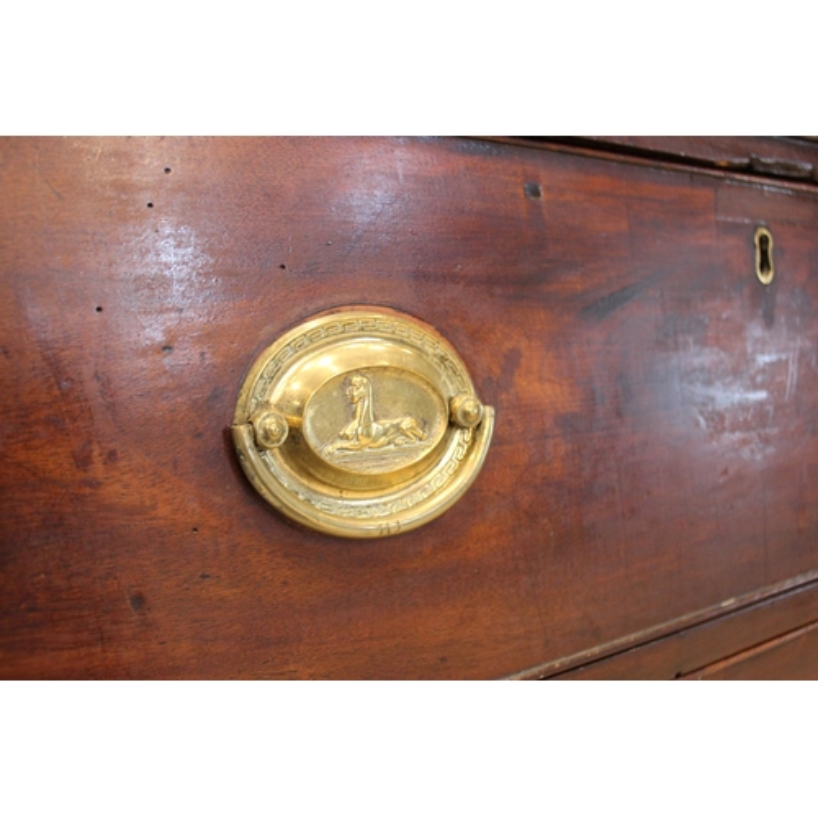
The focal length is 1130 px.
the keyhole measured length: 23 mm
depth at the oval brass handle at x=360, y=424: 361 mm
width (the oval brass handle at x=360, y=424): 82 mm
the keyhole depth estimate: 461 mm
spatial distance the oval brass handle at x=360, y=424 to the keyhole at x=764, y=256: 201 mm
